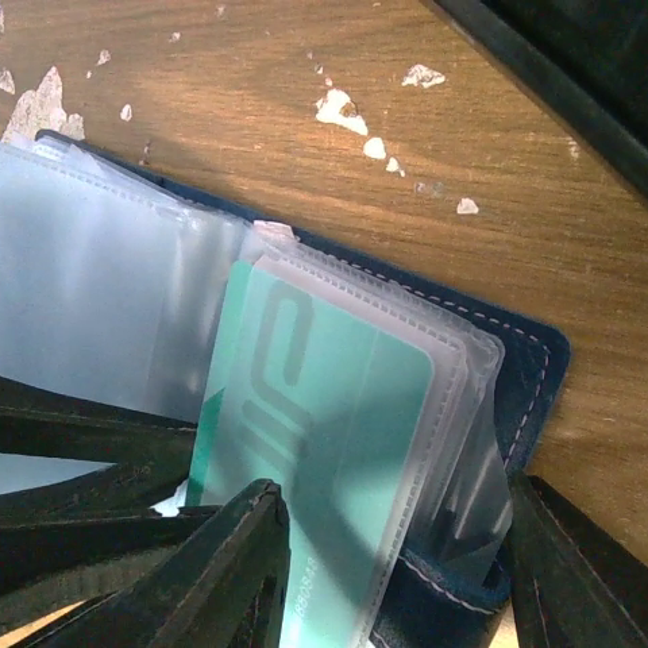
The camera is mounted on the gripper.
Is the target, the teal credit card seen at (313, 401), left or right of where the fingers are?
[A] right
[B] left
[B]
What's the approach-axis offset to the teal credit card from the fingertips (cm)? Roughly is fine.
1 cm.
